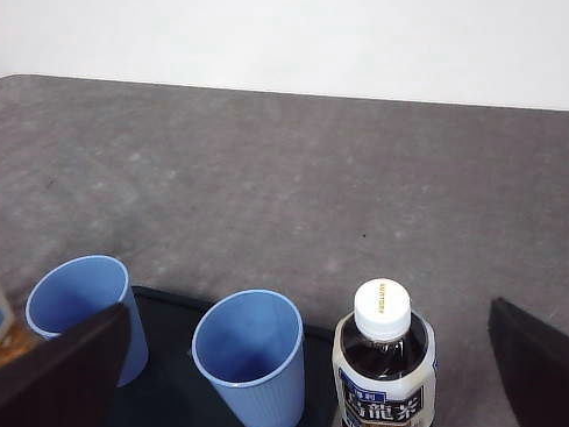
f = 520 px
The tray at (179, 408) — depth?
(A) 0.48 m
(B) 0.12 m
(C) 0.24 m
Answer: A
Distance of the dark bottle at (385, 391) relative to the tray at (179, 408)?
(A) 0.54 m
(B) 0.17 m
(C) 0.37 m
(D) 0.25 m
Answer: D
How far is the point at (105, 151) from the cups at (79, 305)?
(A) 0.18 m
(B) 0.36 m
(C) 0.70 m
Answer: B
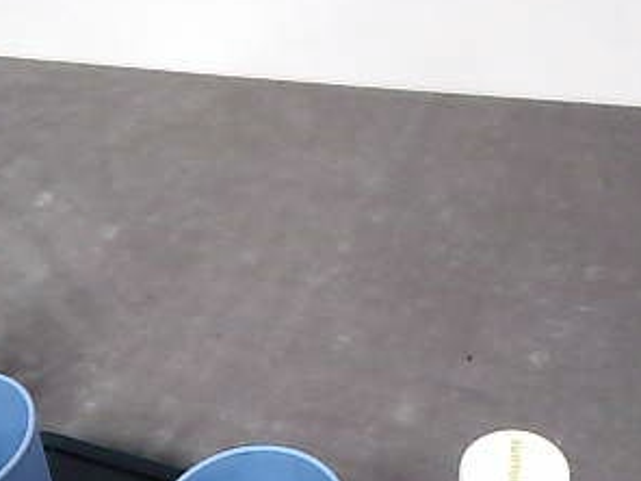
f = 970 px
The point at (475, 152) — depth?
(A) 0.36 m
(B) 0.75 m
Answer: B
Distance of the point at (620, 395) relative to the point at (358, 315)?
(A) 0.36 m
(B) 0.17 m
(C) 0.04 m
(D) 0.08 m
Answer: B
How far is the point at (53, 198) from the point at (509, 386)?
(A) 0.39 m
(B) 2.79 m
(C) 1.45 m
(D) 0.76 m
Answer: A
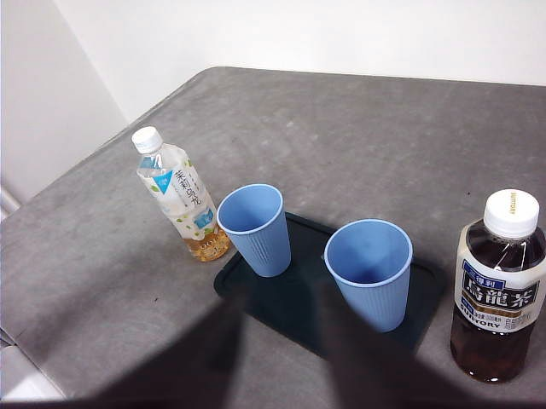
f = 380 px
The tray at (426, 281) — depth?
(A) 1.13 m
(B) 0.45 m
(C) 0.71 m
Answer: B
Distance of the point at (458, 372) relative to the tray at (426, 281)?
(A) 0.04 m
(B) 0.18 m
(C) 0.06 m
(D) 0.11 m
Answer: D
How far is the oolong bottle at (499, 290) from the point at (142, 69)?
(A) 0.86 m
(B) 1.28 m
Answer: B
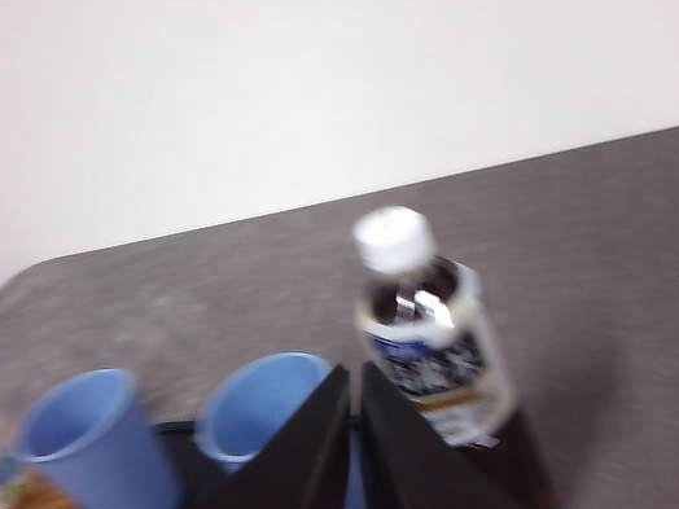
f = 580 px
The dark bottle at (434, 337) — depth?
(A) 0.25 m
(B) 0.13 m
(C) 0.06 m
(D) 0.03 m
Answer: A
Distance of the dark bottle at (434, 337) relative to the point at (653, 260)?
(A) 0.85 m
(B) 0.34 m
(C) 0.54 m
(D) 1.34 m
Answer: B
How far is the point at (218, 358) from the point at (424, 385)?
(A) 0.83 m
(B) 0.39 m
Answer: B
